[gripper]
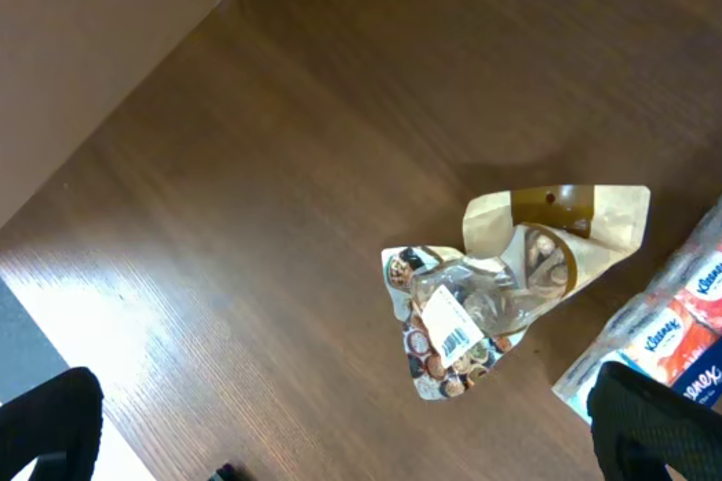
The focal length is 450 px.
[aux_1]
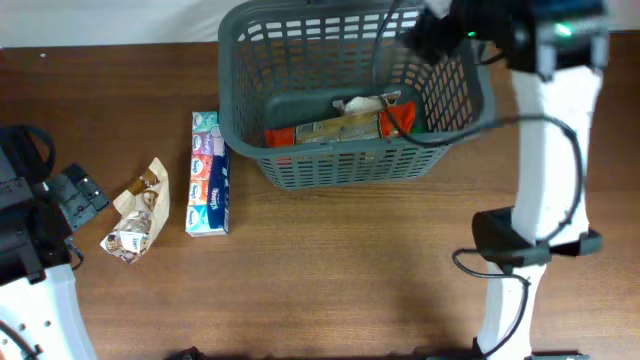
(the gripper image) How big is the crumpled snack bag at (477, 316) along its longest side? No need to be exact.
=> 21 centimeters
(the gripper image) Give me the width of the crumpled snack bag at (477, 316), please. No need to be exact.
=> 10 centimeters
